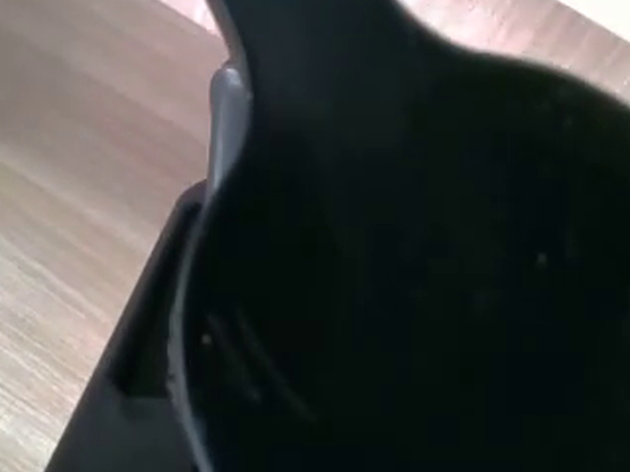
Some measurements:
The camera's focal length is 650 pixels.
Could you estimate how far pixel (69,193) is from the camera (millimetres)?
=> Approximately 450 millimetres.
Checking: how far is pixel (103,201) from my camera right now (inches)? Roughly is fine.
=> 18 inches.
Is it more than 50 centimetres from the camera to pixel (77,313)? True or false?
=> False
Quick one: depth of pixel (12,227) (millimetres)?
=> Pixel (12,227) sits about 417 millimetres away.
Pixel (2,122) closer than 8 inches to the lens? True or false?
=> False
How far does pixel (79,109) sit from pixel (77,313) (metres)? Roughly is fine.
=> My estimate is 0.18 metres.
